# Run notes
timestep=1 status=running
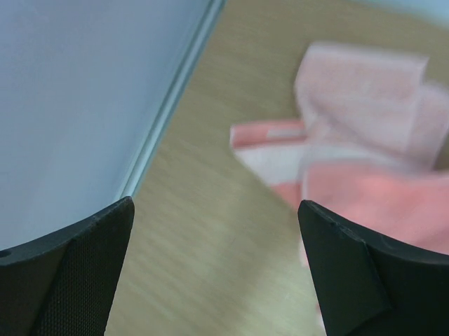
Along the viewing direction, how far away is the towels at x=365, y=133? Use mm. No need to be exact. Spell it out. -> three hundred sixty-four millimetres
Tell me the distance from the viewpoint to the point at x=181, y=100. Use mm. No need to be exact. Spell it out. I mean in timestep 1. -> four hundred forty-eight millimetres
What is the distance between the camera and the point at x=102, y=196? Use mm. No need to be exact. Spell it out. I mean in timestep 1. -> four hundred eighty-three millimetres
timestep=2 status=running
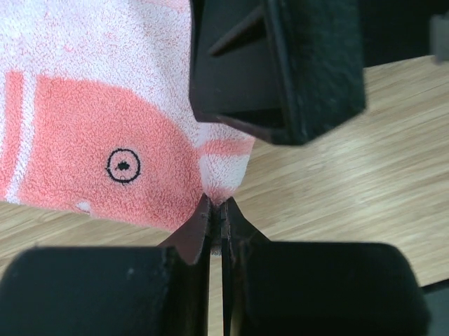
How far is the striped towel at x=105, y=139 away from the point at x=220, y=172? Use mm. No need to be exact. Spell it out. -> seventy-one millimetres
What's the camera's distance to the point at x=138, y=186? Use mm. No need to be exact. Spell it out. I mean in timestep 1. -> four hundred sixty-four millimetres
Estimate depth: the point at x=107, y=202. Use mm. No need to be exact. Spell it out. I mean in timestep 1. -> four hundred ninety-nine millimetres
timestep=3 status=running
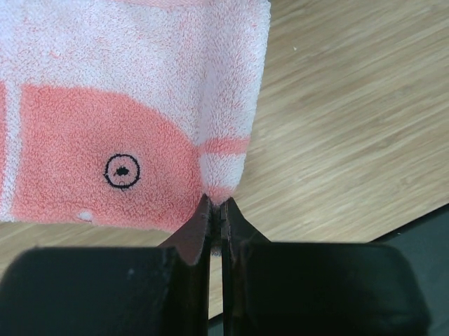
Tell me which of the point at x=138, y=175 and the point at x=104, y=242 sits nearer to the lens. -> the point at x=138, y=175
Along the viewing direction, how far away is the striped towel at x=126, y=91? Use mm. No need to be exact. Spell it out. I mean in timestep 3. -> one hundred fifty-two millimetres
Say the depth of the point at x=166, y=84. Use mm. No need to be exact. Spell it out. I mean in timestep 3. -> one hundred fifty-two millimetres
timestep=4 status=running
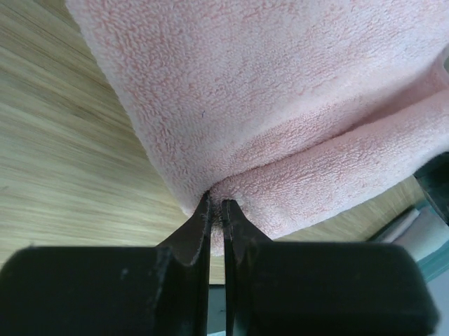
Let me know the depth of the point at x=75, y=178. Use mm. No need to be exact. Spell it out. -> one hundred twenty-four millimetres
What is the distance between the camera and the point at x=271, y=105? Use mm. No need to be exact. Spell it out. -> one hundred thirty-four millimetres
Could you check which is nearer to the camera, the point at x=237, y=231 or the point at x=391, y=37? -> the point at x=237, y=231
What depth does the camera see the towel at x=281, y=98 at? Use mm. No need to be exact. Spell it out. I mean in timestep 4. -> one hundred thirty-four millimetres
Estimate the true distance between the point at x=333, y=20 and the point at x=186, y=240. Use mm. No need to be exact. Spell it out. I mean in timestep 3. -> one hundred sixty-five millimetres
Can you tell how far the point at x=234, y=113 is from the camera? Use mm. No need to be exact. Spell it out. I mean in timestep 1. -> four hundred twenty millimetres
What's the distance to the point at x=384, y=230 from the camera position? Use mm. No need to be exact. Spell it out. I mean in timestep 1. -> three hundred thirty-four millimetres
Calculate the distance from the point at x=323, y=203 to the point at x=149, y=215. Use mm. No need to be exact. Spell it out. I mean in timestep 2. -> one hundred six millimetres
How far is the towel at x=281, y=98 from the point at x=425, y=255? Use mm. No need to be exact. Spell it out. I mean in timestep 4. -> four hundred forty millimetres
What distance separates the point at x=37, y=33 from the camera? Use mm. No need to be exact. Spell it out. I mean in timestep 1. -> two hundred seventy-six millimetres
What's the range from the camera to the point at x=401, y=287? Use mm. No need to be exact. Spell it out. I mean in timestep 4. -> thirty-one millimetres
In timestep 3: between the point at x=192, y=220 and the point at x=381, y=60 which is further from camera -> the point at x=381, y=60
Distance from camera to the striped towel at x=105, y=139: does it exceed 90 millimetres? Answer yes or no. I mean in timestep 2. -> yes
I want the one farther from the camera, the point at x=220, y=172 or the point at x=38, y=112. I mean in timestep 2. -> the point at x=38, y=112
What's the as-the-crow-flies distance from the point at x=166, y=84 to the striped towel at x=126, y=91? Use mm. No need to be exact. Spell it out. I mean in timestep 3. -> twenty-three millimetres
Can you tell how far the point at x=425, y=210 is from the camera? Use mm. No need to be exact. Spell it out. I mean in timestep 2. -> one hundred sixty-eight millimetres
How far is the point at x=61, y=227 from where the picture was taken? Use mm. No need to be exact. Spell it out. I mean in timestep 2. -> one hundred eighty-six millimetres
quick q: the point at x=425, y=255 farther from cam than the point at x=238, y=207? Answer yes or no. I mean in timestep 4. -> yes
